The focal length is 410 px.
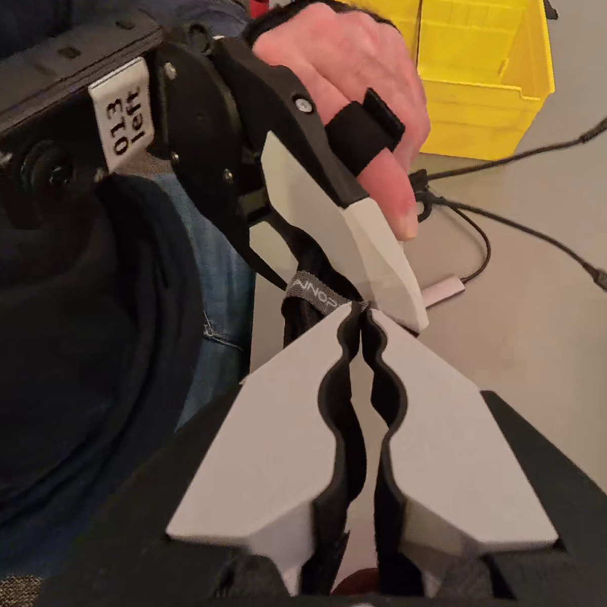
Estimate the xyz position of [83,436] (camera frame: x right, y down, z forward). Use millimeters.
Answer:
(-182, 117, 366)

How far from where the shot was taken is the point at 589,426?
34.1 centimetres

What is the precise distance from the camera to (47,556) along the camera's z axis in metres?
0.39

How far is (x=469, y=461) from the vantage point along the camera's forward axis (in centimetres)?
7.0

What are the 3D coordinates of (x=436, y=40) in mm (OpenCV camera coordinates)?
(194, -361, 601)

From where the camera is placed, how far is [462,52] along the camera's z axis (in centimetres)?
60.3

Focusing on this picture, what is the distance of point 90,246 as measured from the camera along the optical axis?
0.38 meters

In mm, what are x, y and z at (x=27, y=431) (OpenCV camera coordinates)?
(-195, 97, 318)

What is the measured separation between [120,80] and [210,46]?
0.04 meters

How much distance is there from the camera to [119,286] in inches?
15.56

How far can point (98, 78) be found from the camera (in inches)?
6.65

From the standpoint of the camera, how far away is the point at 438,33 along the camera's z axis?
595mm

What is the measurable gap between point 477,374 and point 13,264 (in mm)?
380

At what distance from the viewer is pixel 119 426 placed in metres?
0.38
